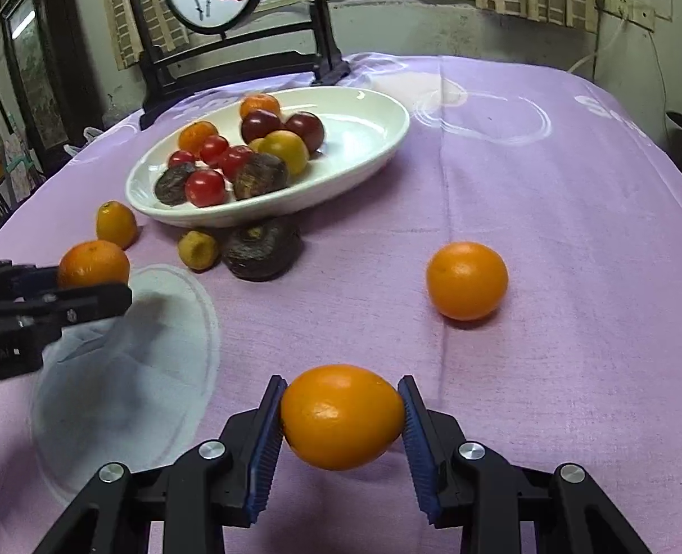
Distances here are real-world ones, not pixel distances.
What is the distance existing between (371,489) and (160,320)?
15.3 cm

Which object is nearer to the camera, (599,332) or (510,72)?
(599,332)

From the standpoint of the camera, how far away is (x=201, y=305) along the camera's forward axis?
192 mm

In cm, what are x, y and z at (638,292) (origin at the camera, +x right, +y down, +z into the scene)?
(17.2, 0.6, 14.5)

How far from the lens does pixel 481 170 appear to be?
0.245 metres

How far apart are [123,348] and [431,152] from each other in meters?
0.271

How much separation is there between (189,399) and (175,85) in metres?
0.615

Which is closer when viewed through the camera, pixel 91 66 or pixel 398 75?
pixel 398 75

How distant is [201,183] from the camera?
0.232 meters

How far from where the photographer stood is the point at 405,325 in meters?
0.165

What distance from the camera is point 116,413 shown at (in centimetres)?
14.6

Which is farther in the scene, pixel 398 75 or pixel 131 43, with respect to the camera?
pixel 131 43

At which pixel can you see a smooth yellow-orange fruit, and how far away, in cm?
(343, 416), 9.1 cm

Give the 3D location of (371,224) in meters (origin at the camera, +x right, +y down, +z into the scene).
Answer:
(0.020, -0.034, 0.222)

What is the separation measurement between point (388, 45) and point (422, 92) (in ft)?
2.479

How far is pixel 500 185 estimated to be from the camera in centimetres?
22.9

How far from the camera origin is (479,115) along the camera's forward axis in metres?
0.315

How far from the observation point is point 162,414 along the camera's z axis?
0.145 metres
